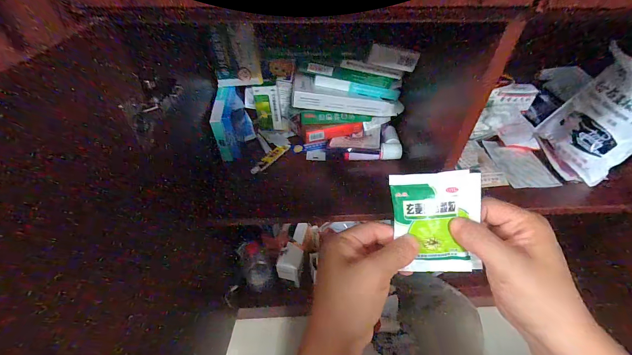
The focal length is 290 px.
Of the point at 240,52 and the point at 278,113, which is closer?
the point at 240,52

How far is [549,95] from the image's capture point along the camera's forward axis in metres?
0.671

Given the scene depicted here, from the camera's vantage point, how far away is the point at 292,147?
0.622m

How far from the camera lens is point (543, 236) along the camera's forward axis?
0.694 ft

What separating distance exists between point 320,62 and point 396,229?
0.425m

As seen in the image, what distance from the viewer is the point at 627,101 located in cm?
51.1

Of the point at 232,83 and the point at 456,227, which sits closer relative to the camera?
the point at 456,227

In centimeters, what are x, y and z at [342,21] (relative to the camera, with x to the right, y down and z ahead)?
(4.9, -28.5, 52.3)

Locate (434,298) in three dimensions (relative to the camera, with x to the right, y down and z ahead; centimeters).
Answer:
(30.3, 30.7, 73.1)

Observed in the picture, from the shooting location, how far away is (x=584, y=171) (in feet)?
1.876

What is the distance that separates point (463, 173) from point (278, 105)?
48.2cm

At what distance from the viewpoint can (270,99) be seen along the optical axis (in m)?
0.618

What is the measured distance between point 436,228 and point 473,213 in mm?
31

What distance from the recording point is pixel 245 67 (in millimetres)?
578

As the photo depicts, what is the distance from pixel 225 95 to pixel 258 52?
10.6 centimetres

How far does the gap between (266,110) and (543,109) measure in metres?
0.657

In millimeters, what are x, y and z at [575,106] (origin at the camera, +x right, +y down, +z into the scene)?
(544, -149, 603)

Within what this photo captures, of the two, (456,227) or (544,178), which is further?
(544,178)

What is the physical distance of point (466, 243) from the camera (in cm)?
21.9

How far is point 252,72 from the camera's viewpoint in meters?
0.586

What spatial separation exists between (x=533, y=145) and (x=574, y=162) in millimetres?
76
